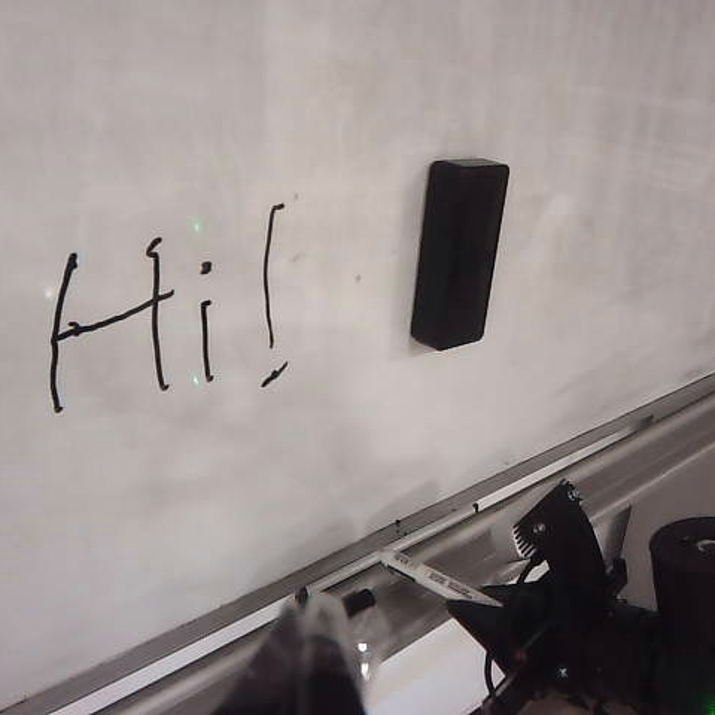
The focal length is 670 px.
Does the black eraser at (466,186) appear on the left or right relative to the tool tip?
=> Right.
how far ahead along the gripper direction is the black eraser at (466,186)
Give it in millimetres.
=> 349 millimetres.
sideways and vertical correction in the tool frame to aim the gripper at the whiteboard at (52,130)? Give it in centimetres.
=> Left 12.2 centimetres; up 2.6 centimetres.
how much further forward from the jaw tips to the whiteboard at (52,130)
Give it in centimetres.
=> 22.5 centimetres.
